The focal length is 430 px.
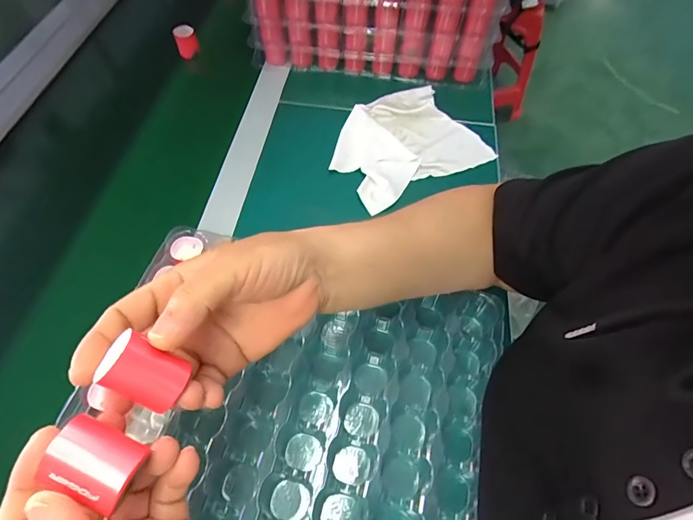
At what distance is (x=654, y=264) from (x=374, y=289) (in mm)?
175

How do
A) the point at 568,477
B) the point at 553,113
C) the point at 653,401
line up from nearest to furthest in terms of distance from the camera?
the point at 653,401
the point at 568,477
the point at 553,113

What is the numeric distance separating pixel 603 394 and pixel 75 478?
25.6 centimetres

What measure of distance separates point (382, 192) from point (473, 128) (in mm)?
165

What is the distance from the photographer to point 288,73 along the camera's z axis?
61.6cm

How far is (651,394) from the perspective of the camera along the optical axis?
20.7cm

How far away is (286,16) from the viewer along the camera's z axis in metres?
0.558

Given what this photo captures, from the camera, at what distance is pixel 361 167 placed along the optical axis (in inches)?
20.37

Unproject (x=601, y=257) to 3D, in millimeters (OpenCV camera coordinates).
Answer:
(153, -1, 259)

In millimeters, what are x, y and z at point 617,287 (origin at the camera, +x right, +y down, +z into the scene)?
(151, 16, 240)

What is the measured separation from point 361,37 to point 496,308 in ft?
1.278

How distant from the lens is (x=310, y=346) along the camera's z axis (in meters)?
0.380

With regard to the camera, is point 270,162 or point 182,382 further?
point 270,162

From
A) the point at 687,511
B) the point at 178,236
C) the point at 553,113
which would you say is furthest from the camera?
the point at 553,113

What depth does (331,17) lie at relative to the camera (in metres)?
0.551

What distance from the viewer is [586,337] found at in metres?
0.249

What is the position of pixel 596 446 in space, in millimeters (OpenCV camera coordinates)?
(128, 96, 221)

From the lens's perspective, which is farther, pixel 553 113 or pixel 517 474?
pixel 553 113

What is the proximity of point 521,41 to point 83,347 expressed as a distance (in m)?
1.472

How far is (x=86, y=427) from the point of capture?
197 millimetres

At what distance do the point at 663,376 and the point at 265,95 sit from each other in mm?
577

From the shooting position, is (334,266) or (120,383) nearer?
(120,383)

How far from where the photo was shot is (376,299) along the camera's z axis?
33.5 centimetres
